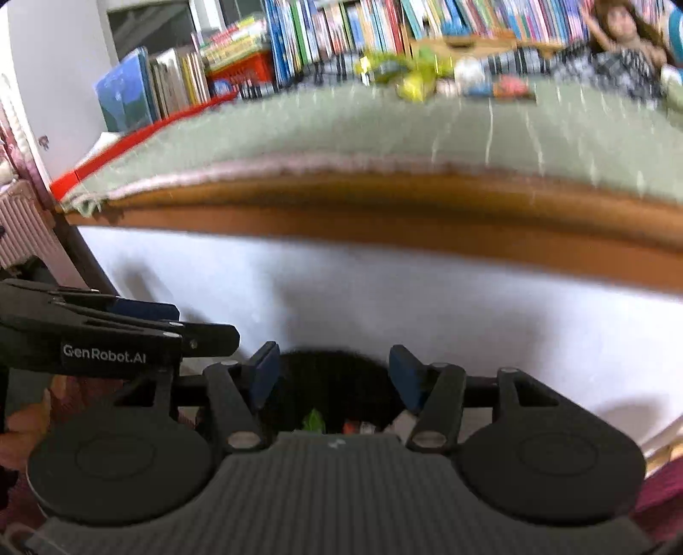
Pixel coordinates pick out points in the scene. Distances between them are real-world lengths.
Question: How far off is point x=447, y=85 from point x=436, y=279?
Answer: 24.0 centimetres

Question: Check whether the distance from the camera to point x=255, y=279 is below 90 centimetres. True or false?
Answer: true

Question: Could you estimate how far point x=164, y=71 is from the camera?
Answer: 63.4 centimetres

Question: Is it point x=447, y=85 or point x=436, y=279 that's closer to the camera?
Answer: point x=436, y=279

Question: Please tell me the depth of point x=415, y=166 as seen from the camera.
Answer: 16.3 centimetres

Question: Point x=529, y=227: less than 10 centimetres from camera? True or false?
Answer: false

